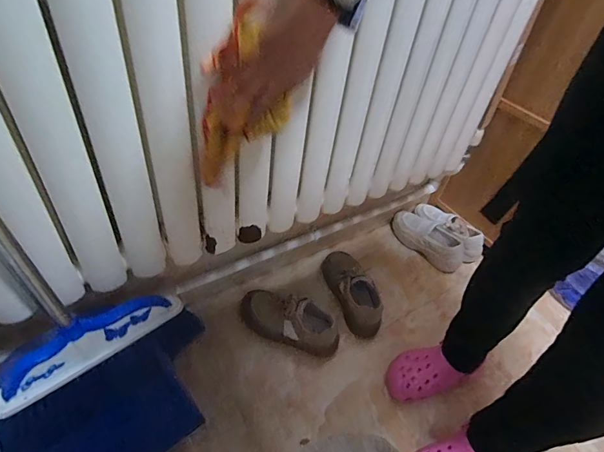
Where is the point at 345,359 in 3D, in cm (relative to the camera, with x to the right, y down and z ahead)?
(10.3, 31.7, 88.9)

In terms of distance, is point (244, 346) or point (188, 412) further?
point (244, 346)

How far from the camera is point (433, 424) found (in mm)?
816

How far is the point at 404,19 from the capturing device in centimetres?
61.6

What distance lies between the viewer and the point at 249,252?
91.5cm

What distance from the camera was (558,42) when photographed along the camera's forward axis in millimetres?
849

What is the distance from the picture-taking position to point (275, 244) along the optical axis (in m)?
0.95

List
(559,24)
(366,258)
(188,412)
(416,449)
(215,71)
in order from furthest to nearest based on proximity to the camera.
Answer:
(366,258) → (559,24) → (416,449) → (188,412) → (215,71)

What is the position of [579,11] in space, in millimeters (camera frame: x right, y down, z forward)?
(601, -464, 812)

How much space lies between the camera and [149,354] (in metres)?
0.65

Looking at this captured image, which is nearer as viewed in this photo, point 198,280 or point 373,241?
point 198,280

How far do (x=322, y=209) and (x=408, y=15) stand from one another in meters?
0.40

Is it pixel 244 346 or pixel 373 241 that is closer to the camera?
pixel 244 346

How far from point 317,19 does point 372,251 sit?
78.4 centimetres

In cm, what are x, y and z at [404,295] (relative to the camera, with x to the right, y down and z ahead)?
(28.5, 19.3, 103.7)

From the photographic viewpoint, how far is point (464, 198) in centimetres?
116.9

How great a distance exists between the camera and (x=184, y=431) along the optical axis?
2.114 feet

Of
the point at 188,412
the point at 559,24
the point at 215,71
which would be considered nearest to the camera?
the point at 215,71

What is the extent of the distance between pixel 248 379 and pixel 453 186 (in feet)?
2.76

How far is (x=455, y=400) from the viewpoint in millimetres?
869

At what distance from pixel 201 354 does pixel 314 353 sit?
265mm

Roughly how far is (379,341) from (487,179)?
59.6 cm

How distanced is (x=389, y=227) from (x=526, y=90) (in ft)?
1.72
